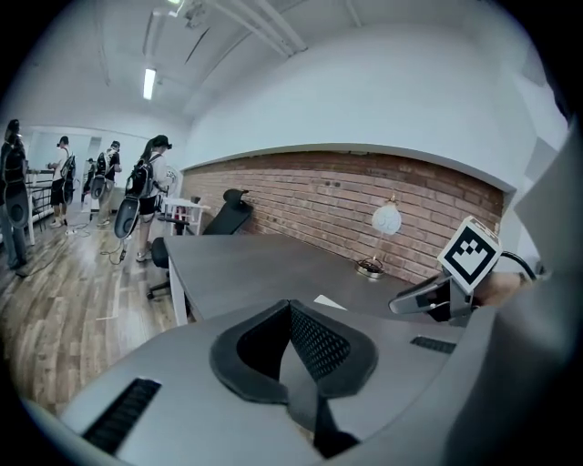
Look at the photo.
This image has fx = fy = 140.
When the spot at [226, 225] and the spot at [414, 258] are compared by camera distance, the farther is the spot at [226, 225].
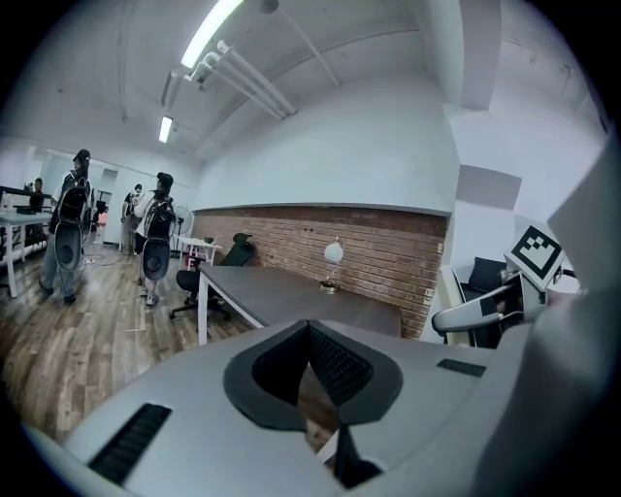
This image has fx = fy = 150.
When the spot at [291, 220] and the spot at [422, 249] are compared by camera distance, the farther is the spot at [291, 220].
